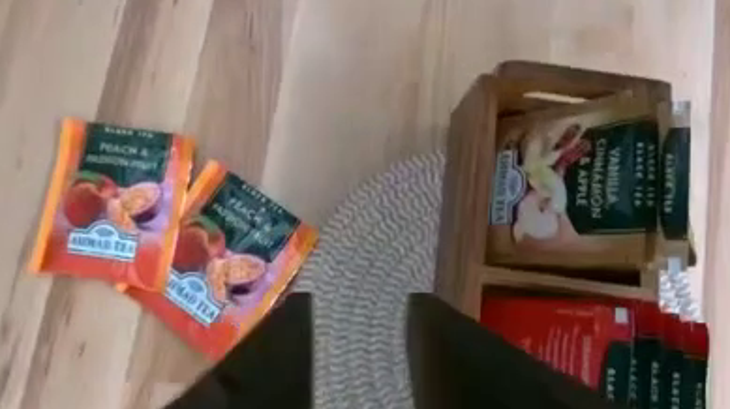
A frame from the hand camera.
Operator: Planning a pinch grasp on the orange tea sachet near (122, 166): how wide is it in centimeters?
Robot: The width across the orange tea sachet near (122, 166) works out to 6.4 centimetres.
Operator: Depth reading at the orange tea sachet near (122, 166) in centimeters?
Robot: The orange tea sachet near (122, 166) sits 29.4 centimetres from the camera.
